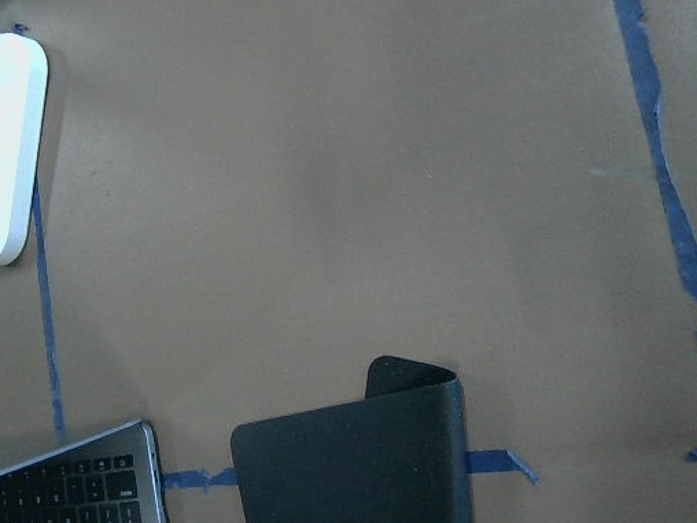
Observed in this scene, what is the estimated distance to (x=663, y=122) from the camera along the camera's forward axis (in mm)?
265

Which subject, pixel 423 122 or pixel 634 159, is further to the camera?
pixel 423 122

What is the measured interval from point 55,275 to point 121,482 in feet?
0.495

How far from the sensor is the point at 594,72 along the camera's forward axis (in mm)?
278

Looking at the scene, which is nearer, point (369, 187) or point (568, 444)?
point (568, 444)

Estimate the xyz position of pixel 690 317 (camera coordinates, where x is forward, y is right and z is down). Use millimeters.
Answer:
(260, 138, 23)

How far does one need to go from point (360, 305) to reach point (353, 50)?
0.446ft

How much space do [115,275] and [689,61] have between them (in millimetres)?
344

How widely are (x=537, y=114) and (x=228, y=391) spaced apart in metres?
0.225

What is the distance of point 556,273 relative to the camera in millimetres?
285

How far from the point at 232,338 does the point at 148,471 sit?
0.098 m

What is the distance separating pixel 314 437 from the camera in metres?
0.336

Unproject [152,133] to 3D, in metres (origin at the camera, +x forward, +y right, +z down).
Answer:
(0.402, -0.126, -0.082)

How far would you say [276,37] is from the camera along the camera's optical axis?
0.359 metres

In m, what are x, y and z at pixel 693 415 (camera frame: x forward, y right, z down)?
(0.259, 0.138, 0.061)

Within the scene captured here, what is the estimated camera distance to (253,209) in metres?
0.364

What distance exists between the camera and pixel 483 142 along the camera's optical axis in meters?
0.301

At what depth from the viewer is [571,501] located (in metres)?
0.280

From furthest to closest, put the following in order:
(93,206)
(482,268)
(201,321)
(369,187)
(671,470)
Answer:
(93,206)
(201,321)
(369,187)
(482,268)
(671,470)

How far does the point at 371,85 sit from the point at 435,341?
0.445 ft

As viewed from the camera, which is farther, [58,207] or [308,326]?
[58,207]

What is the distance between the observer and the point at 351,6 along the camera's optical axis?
0.336 meters

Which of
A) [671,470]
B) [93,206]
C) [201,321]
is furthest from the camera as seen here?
[93,206]
